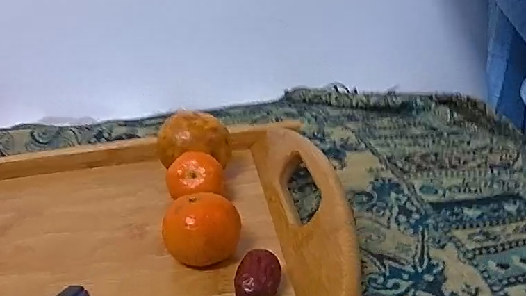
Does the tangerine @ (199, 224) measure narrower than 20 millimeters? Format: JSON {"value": false}
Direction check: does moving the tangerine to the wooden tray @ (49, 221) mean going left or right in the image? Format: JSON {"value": "left"}
